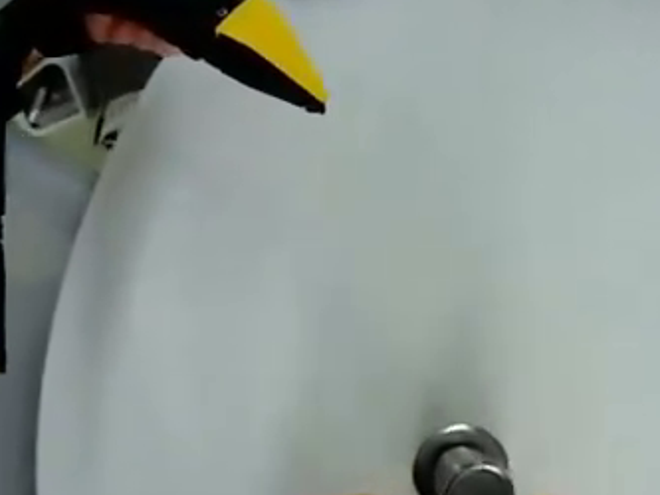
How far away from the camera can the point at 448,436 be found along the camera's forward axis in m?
0.143

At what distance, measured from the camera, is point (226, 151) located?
221 mm

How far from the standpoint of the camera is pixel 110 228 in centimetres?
22.0

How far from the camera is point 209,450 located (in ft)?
0.529

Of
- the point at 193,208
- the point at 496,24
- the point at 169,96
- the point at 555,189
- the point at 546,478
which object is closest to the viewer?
the point at 546,478

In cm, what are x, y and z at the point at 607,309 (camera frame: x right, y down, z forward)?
(11.8, 2.4, 15.0)

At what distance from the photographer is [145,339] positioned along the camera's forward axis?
18.8cm

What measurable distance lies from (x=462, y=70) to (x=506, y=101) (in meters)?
0.033

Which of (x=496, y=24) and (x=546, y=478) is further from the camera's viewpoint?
(x=496, y=24)

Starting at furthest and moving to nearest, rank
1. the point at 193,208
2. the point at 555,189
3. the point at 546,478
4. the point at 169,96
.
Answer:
the point at 169,96 → the point at 193,208 → the point at 555,189 → the point at 546,478

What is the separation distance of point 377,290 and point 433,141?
0.081 meters

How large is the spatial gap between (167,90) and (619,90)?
284 mm

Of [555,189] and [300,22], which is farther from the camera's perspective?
[300,22]

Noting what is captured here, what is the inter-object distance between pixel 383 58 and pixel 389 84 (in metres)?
0.024

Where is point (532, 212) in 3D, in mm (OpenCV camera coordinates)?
(90, -18, 175)

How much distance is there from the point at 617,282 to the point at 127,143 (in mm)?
286

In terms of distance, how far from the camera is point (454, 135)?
199 millimetres

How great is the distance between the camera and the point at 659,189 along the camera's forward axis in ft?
0.551

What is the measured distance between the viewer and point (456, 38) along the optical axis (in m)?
0.230

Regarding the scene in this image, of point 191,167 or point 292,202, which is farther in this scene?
point 191,167

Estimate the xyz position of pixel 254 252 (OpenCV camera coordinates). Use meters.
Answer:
(-0.035, 0.002, 0.193)

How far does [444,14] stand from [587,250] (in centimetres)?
18.1

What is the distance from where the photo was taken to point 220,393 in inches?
6.69
